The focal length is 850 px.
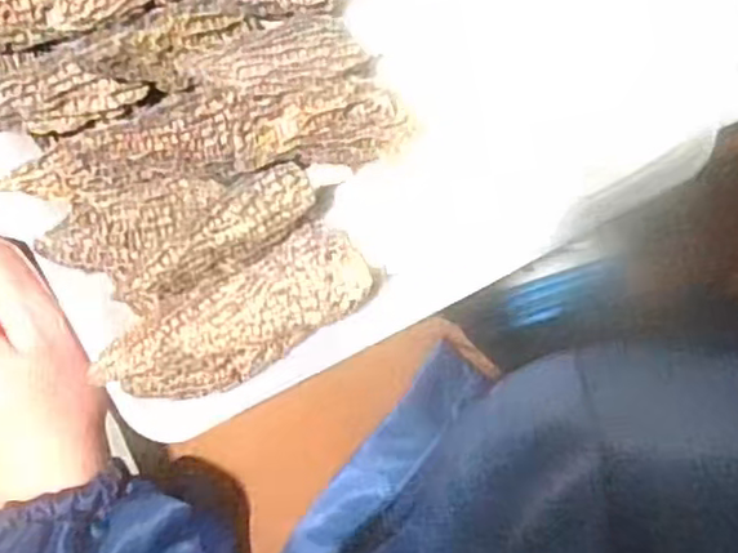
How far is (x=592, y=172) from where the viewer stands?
40.0cm

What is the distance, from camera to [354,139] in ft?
1.04

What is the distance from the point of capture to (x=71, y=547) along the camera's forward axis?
0.34 metres

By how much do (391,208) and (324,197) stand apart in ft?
0.13

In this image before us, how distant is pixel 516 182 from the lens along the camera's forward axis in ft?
1.32

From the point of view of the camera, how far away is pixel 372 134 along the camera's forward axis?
31.9 cm

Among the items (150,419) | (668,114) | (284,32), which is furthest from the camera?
(668,114)

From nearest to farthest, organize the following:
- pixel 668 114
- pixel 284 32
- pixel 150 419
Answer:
pixel 284 32 < pixel 150 419 < pixel 668 114

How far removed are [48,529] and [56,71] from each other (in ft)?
0.59

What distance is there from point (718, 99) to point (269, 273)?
0.23m

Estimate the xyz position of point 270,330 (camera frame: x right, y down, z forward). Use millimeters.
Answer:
(-36, 19, 313)

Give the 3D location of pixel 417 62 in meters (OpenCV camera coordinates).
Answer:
(0.025, -0.109, 0.418)

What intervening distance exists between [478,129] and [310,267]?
0.15 m

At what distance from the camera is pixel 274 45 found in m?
0.30

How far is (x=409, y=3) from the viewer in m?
0.42

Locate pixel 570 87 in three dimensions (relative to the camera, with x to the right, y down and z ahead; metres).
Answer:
(0.101, -0.096, 0.415)

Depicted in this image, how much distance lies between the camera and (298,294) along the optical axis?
0.31m

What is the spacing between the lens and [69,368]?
0.36m

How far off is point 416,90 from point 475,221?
7.7cm

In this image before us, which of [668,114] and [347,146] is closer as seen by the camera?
[347,146]

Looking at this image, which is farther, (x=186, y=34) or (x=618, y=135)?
(x=618, y=135)

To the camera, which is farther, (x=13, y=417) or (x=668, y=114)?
(x=668, y=114)

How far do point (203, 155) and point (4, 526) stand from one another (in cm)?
17.0
